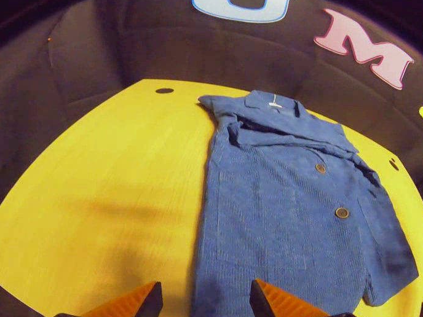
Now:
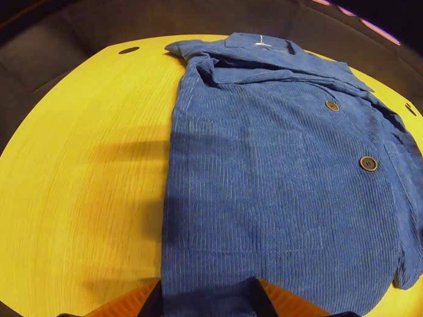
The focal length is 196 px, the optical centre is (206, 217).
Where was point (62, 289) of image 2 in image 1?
[83, 275]
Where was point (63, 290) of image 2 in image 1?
[84, 276]
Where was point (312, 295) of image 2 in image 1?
[304, 289]
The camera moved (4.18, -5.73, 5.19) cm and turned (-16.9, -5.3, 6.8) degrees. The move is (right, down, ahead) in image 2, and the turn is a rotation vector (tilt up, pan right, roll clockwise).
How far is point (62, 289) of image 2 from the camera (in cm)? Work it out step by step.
In image 1: (83, 275)
Lens distortion: too large to triangulate
Depth by eye ≈ 15.5 cm
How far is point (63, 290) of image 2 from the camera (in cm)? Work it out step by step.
In image 1: (84, 276)
Lens distortion: too large to triangulate
Depth by eye ≈ 15.5 cm
